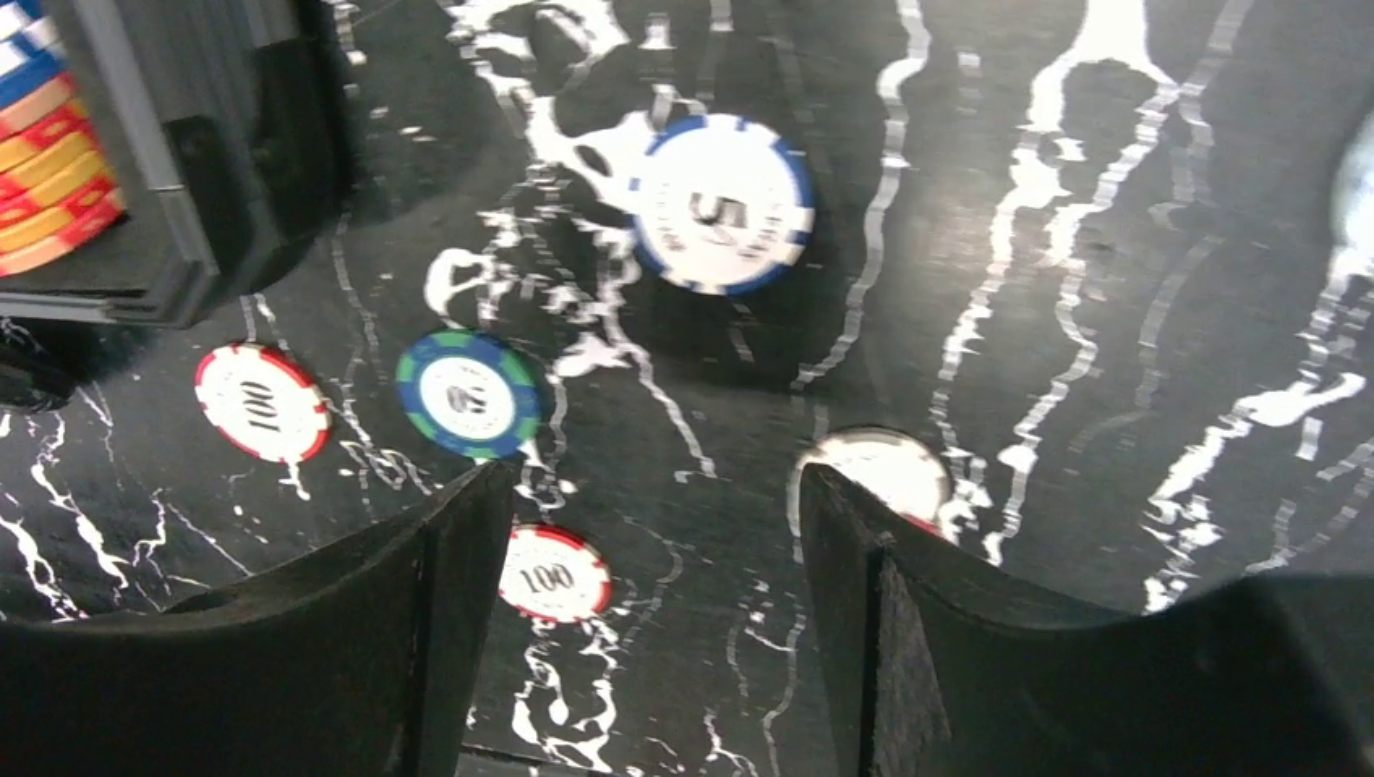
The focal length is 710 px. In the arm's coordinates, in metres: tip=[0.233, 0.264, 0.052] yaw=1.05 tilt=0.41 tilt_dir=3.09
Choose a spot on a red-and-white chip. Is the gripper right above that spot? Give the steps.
Red-and-white chip: pixel (260, 395)
Going straight down, the gripper lands at: (684, 390)
Offset right in the picture ≈ -0.125 m
Offset up in the picture ≈ -0.012 m
Picture right, in the arm's axes = (cos(yaw), sin(yaw)) = (cos(1.05), sin(1.05)) = (0.498, 0.867)
Picture up, in the arm's axes = (-sin(yaw), cos(yaw)) = (-0.867, 0.498)
Move = offset right · picture right + offset up · picture up = -0.125 · (0.498, 0.867) + (-0.012) · (-0.867, 0.498) = (-0.052, -0.114) m
New position = tip + move = (0.233, 0.264) + (-0.052, -0.114) = (0.181, 0.150) m
Distance to move = √((-0.052)² + (-0.114)²) = 0.125 m
Lined up (within 0.02 m)? 0.125 ≥ 0.02, so no
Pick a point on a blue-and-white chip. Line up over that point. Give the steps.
Blue-and-white chip: pixel (723, 182)
Going straight down, the gripper lands at: (684, 390)
Offset right in the picture ≈ 0.009 m
Offset up in the picture ≈ 0.054 m
Picture right, in the arm's axes = (cos(yaw), sin(yaw)) = (cos(1.05), sin(1.05)) = (0.498, 0.867)
Picture up, in the arm's axes = (-sin(yaw), cos(yaw)) = (-0.867, 0.498)
Move = offset right · picture right + offset up · picture up = 0.009 · (0.498, 0.867) + 0.054 · (-0.867, 0.498) = (-0.042, 0.035) m
New position = tip + move = (0.233, 0.264) + (-0.042, 0.035) = (0.191, 0.299) m
Distance to move = √((-0.042)² + 0.035²) = 0.055 m
Already lined up (within 0.02 m)? 0.055 ≥ 0.02, so no
